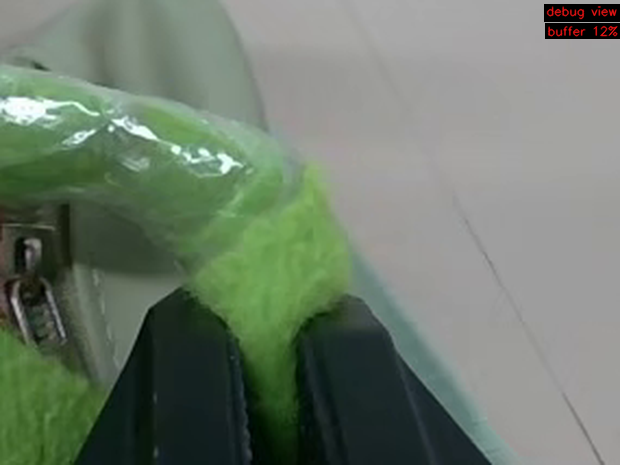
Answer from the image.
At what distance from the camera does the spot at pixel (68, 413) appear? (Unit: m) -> Around 0.082 m
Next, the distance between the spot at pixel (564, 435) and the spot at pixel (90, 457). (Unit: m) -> Around 0.233 m
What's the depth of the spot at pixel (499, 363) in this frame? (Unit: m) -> Around 0.287 m
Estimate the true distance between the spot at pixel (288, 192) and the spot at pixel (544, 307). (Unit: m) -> Around 0.237 m
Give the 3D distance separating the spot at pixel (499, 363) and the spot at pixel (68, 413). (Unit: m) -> Around 0.223 m
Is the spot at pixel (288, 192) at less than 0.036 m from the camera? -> Nope
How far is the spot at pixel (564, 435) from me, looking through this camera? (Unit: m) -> Around 0.278 m
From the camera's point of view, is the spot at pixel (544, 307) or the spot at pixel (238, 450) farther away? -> The spot at pixel (544, 307)
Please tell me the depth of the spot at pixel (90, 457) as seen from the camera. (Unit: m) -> Around 0.069 m
